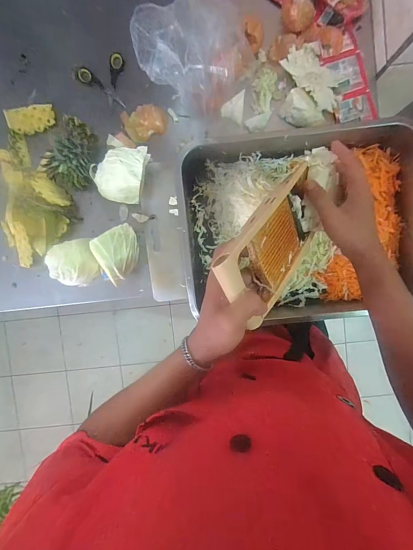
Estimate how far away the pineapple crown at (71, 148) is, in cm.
52.5
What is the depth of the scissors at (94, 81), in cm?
55.7
